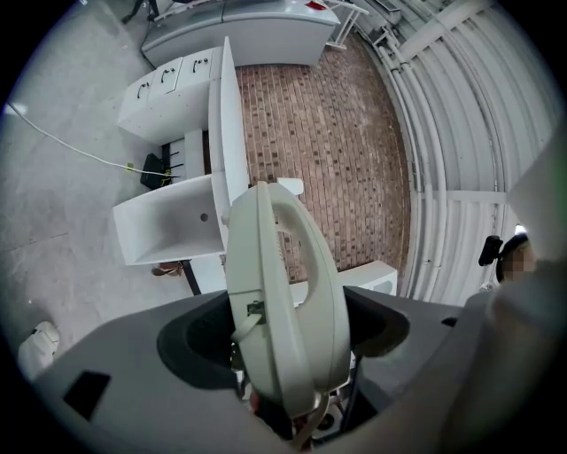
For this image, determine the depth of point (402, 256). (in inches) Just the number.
53
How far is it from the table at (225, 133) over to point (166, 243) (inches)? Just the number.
32
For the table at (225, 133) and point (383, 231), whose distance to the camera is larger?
point (383, 231)
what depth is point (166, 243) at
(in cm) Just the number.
73
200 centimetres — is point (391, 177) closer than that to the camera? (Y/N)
Y
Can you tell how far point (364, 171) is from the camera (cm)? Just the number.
111
